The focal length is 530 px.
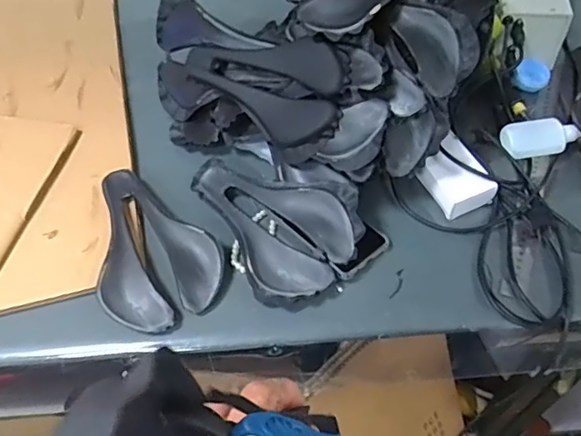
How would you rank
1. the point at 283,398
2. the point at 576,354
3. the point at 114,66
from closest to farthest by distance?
the point at 283,398
the point at 576,354
the point at 114,66

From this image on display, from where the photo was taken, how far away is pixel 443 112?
1.962ft

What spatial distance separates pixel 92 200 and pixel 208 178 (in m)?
0.144

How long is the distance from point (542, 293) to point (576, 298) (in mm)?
37

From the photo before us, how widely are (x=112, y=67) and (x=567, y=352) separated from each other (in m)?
0.788

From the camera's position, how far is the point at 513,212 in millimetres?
627

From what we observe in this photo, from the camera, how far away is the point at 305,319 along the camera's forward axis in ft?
1.853

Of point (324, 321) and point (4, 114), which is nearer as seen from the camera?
point (324, 321)

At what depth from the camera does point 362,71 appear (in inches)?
23.08

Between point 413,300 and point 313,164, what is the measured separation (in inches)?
7.74

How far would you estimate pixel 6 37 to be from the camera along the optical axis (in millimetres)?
906

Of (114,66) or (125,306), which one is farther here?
(114,66)

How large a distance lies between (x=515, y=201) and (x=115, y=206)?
0.489 m

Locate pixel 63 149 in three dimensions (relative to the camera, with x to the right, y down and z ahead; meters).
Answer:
(-0.295, -0.087, 0.729)

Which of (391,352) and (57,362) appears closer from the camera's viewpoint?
(57,362)

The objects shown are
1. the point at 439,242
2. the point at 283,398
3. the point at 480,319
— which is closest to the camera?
the point at 283,398

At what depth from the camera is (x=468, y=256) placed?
597mm

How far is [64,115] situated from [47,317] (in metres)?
0.317

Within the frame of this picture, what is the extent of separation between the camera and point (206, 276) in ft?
1.932

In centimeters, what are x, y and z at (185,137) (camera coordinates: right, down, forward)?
(-13.9, -10.6, 73.5)

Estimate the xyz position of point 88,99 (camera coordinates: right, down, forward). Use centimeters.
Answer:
(-28.3, -16.5, 78.8)

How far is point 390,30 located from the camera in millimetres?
615

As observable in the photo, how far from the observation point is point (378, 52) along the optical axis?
584 millimetres
